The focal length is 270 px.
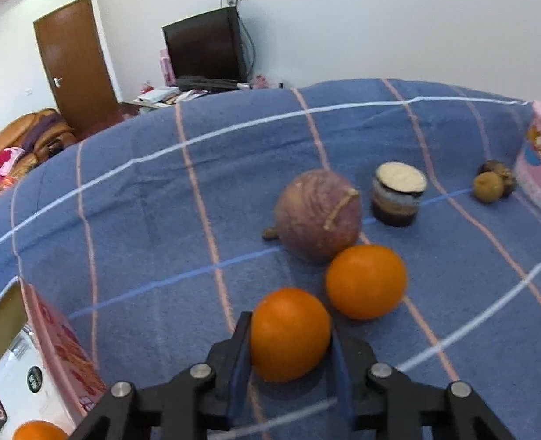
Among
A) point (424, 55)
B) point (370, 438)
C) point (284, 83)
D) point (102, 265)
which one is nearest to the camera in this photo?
point (370, 438)

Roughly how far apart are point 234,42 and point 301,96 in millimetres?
1269

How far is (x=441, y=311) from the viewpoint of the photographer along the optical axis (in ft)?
0.379

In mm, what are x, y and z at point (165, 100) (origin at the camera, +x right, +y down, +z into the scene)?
(-720, -827, 1606)

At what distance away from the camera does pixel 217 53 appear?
1266mm

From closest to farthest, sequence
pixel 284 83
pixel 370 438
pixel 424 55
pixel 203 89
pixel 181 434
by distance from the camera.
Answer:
1. pixel 181 434
2. pixel 370 438
3. pixel 424 55
4. pixel 284 83
5. pixel 203 89

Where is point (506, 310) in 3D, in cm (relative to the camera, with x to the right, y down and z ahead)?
(13.7, 4.8, 10.4)

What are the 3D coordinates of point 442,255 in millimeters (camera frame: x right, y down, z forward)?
(107, 19, 142)

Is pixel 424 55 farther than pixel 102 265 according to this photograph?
Yes

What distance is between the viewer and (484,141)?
0.653ft

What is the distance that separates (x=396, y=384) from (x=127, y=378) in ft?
0.419

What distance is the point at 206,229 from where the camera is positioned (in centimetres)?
17.0

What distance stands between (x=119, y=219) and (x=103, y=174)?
0.127 feet

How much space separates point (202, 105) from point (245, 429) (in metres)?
0.207

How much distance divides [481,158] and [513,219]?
76 millimetres

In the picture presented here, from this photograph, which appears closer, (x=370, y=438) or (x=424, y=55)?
(x=370, y=438)

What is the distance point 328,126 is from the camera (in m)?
0.185

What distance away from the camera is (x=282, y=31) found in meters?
1.078

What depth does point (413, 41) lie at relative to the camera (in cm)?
71.6

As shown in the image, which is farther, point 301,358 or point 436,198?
point 436,198

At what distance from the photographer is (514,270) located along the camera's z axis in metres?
0.121

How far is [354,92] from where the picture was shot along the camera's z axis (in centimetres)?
19.6

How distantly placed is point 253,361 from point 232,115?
6.28 inches
